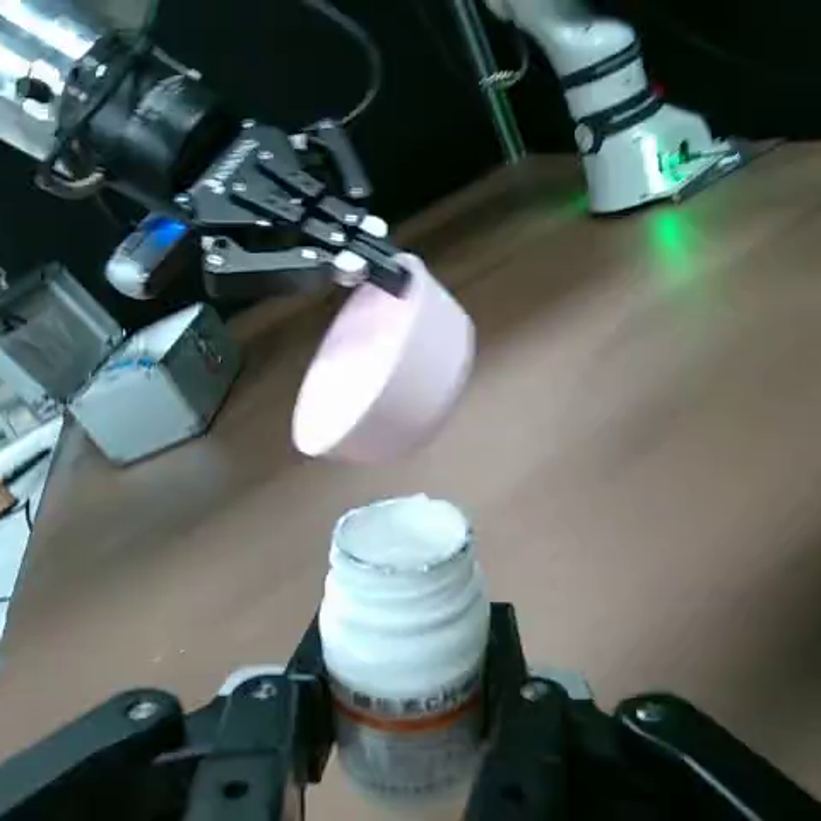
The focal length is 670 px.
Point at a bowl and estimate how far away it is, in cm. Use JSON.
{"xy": [387, 366], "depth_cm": 30.3}
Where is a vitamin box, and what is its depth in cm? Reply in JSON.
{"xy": [404, 635], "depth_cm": 11.8}
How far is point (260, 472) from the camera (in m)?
0.77
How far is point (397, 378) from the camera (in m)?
0.30
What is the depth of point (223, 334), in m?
1.10
